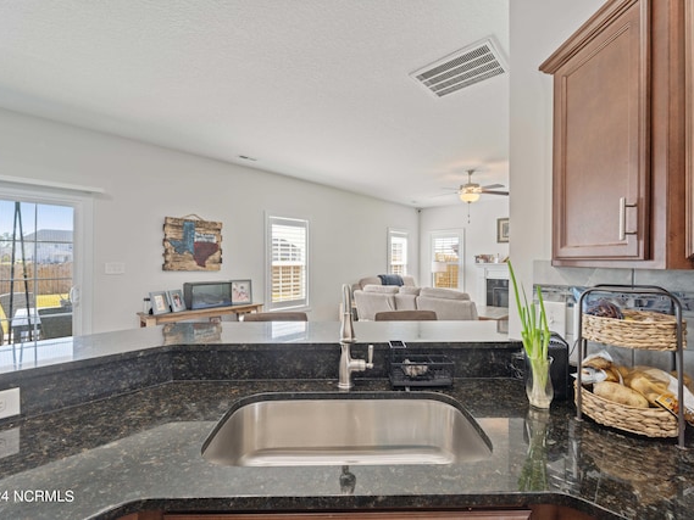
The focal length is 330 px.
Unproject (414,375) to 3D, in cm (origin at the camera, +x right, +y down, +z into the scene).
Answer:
(25, 43, 122)

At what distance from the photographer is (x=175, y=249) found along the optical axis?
13.1 feet

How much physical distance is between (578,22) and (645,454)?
4.67ft

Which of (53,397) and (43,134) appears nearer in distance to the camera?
(53,397)

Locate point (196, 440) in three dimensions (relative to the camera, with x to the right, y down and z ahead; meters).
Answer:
(-0.39, 0.47, 0.87)

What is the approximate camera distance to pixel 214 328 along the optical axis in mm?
1650

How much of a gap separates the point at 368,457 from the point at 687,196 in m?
1.14

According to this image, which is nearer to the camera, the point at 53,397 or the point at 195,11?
the point at 53,397

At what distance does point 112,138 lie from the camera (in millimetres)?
3549

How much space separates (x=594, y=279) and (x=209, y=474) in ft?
4.37

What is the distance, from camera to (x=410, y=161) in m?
4.32

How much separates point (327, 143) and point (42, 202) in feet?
9.13

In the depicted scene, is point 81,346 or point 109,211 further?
point 109,211

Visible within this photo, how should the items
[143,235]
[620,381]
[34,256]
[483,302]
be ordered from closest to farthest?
1. [620,381]
2. [34,256]
3. [143,235]
4. [483,302]

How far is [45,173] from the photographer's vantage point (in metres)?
3.13

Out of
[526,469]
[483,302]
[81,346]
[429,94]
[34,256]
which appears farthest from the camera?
[483,302]

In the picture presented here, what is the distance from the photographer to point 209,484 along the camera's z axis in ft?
2.27

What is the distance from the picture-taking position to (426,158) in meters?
4.20

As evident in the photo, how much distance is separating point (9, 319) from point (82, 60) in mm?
2340

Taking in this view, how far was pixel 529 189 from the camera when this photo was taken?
1355 millimetres

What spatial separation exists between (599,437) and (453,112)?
8.92ft

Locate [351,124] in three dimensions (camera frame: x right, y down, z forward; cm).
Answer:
(5, -131, 320)

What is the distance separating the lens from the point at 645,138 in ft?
2.66
